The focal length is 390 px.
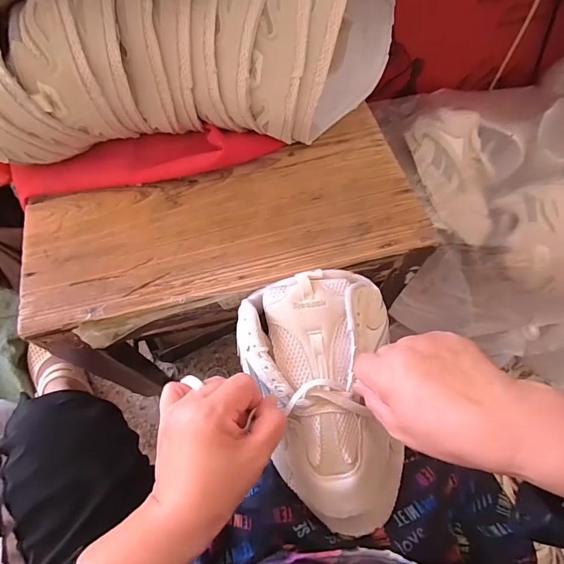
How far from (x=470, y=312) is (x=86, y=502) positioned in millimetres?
567

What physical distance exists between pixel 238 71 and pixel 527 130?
0.42 metres

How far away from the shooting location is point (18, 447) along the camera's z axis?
326mm

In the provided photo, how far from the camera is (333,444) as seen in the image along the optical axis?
31.3 cm

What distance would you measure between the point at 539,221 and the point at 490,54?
1.382ft

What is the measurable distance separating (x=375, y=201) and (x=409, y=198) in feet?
0.13

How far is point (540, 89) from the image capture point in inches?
31.48

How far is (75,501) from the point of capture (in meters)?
0.32

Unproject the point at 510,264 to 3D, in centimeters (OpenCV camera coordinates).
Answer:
(30.3, -2.3, 53.4)

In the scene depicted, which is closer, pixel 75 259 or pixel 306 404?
pixel 306 404

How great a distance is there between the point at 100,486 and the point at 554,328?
0.72 metres

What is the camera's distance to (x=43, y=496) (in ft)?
1.01

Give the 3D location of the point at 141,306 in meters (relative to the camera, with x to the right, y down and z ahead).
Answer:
(-0.138, 0.025, 0.376)

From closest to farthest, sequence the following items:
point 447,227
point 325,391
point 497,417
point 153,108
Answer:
point 497,417 < point 325,391 < point 153,108 < point 447,227

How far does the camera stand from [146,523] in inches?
9.96

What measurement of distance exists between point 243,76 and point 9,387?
0.72 metres

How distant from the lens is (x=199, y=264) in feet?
1.31

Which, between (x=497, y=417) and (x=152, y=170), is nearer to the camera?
(x=497, y=417)

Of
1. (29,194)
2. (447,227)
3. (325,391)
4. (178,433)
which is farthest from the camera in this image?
(447,227)

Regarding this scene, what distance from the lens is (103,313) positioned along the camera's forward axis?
1.219ft

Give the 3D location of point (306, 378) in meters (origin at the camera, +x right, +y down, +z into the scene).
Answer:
(0.021, 0.085, 0.336)

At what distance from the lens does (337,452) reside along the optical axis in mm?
310
